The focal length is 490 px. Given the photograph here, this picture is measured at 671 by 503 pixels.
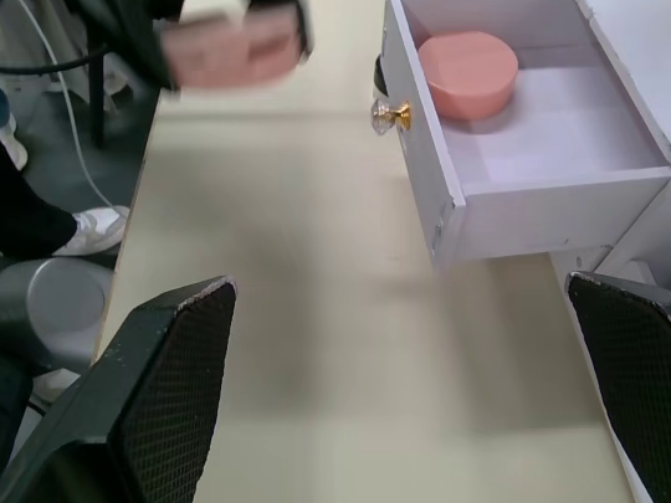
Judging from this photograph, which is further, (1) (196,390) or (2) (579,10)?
(2) (579,10)

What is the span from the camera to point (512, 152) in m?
0.230

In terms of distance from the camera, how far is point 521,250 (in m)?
0.200

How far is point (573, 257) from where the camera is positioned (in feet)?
0.820

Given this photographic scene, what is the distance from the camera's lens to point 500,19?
0.840 feet

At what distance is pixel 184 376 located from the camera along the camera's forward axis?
0.245ft

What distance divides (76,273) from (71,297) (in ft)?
0.073

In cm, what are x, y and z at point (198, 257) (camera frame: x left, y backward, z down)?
(8.0, -29.0, 0.4)

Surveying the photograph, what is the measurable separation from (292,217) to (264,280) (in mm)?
46

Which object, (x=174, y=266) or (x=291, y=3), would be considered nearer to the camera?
(x=291, y=3)

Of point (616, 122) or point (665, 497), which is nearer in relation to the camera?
point (665, 497)

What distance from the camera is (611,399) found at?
85 mm

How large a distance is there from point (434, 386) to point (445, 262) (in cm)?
8.2

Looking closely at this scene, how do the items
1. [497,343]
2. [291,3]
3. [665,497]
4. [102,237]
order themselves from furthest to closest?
[102,237] > [497,343] > [291,3] > [665,497]

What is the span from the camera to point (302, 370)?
252mm

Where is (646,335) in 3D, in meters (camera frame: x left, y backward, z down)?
(-0.049, -0.073, 0.013)

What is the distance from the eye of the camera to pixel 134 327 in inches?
2.83

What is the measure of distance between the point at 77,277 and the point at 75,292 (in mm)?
14

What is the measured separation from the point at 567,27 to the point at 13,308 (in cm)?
43.2

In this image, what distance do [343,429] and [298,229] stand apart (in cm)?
12.1

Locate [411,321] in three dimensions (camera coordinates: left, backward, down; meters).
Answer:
(-0.042, -0.265, 0.038)

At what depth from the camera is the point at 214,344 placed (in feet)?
0.292

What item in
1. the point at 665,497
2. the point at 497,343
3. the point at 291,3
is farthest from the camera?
the point at 497,343
